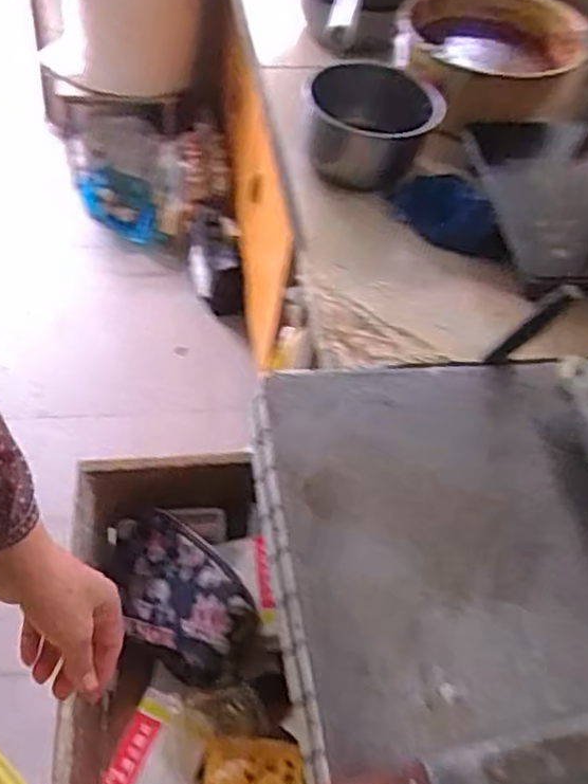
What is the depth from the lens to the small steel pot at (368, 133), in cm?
97.2
